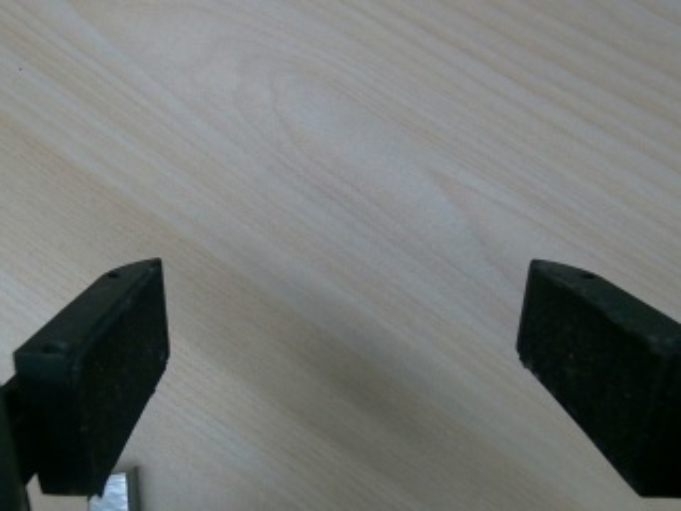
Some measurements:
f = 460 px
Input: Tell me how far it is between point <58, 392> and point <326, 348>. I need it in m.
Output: 0.103 meters.
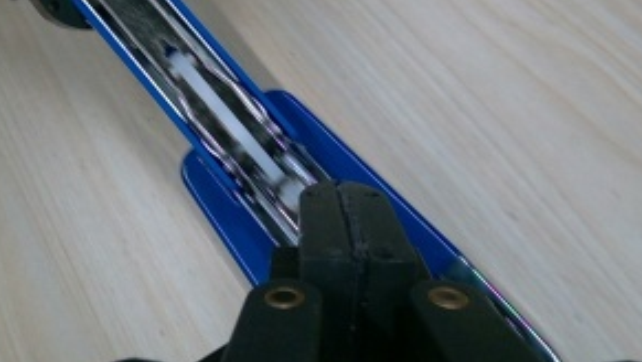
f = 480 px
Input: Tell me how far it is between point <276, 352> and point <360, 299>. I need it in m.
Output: 0.022 meters.
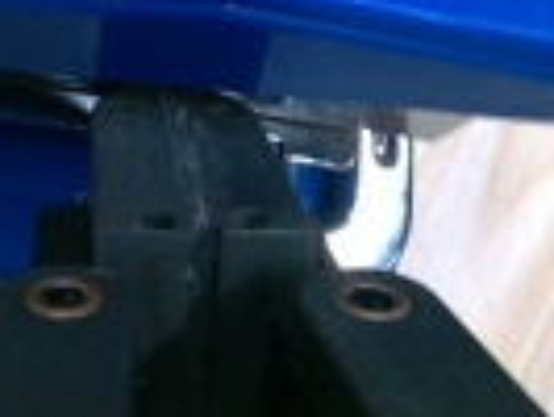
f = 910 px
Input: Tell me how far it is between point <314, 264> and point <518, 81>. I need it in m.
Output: 0.039 meters.
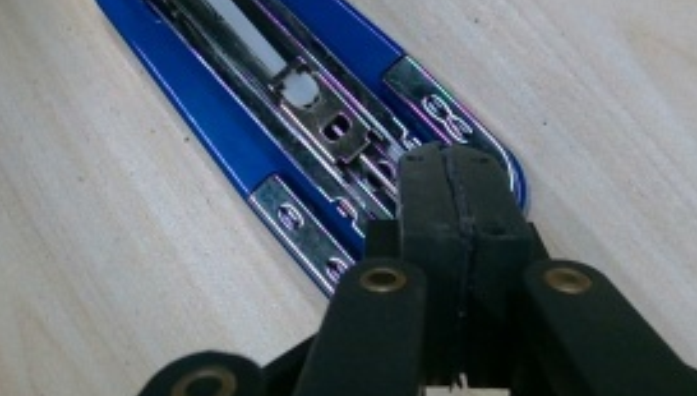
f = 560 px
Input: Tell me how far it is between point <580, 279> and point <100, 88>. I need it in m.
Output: 0.149 meters.
